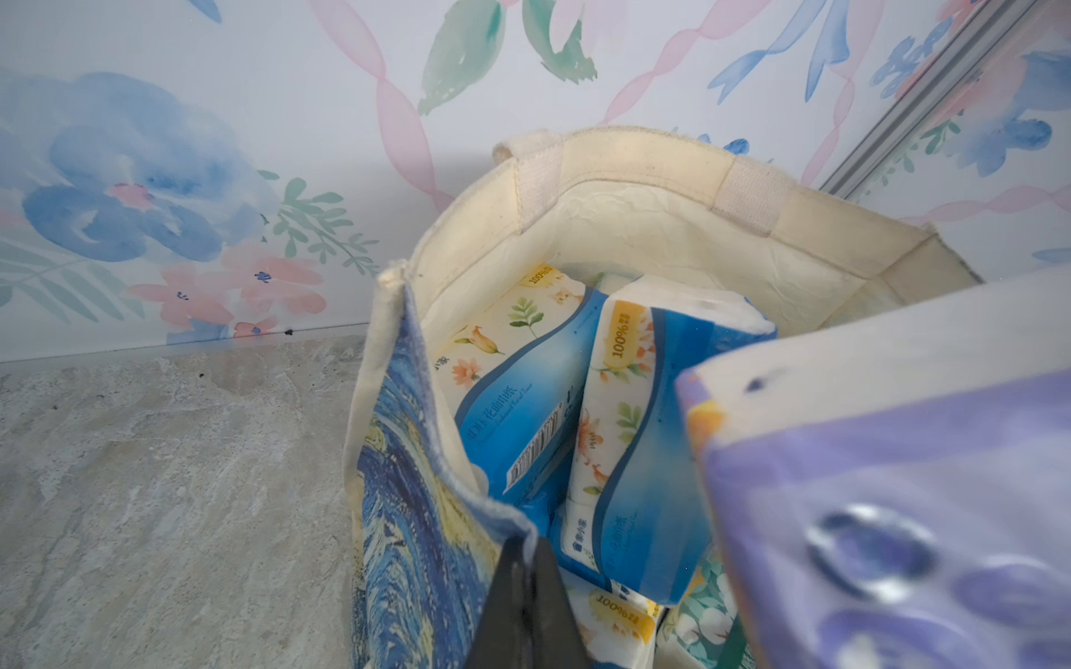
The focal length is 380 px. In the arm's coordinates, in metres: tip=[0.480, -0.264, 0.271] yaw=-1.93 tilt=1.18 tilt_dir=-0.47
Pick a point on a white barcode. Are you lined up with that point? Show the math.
White barcode: at (537, 444)
Where the gripper would land if it went straight down: (443, 636)
Offset right in the picture: about 0.017 m
Offset up in the picture: about 0.051 m
Picture right, in the arm's axes = (cos(yaw), sin(yaw)) = (cos(-1.93), sin(-1.93)) = (-0.352, -0.936)
Picture up, in the arm's axes = (-sin(yaw), cos(yaw)) = (0.936, -0.352)
Move = offset right * picture right + offset up * picture up = 0.017 * (-0.352, -0.936) + 0.051 * (0.936, -0.352) = (0.042, -0.034) m
New position = tip + move = (0.480, -0.264) + (0.042, -0.034) = (0.522, -0.298) m
Length of the move = sqrt(0.042^2 + (-0.034)^2) = 0.054 m
Lined up (within 0.02 m)? 0.054 >= 0.02, so no
